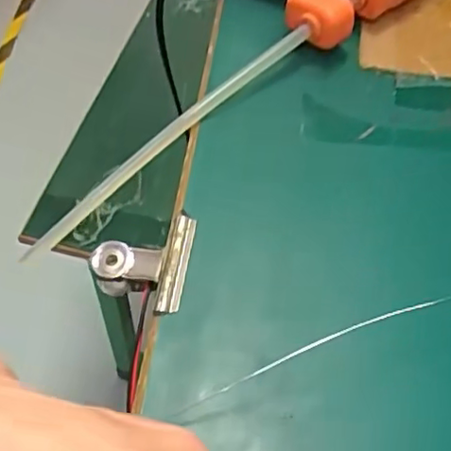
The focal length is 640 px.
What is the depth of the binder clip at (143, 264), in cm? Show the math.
Endpoints: (89, 263), (188, 263)
Physical size ≈ 4.6 cm
Size in pixels = 188 - 89 = 99 px
Depth = focal length · physical size / size in pixels = 640 · 4.6 / 99 = 29.7 cm
